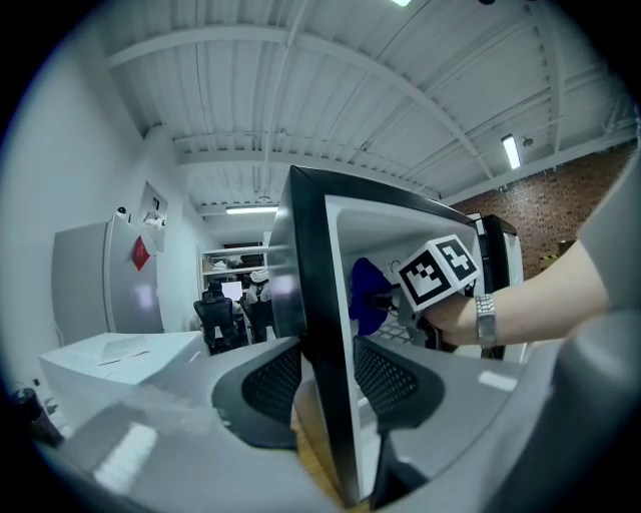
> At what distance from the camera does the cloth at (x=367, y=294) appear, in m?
The camera is 0.278 m from the cloth at (x=367, y=294).
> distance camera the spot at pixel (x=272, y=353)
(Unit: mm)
About 72 mm.
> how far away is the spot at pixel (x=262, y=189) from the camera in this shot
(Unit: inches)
It's about 104.4 in away.
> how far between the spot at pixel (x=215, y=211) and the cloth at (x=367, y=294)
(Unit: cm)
Around 370.9 cm.
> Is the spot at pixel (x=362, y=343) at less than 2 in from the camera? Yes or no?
no
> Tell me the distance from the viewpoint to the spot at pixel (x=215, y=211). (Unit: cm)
Roughly 279.4 cm.
